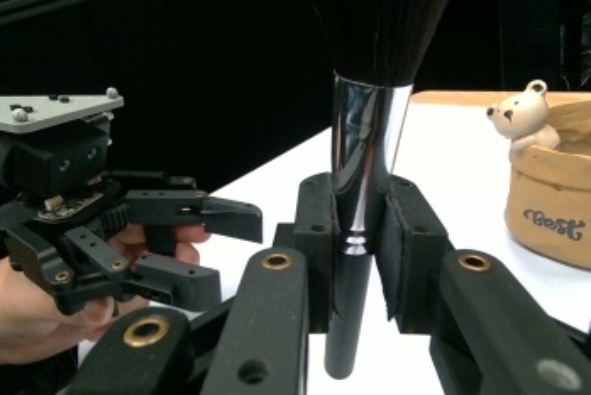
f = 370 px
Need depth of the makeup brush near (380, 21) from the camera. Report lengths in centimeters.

6.5 centimeters

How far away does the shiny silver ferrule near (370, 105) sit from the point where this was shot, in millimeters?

76 millimeters

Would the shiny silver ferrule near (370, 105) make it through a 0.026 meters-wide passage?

yes

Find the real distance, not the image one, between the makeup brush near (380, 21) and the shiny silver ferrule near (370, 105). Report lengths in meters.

0.017 meters

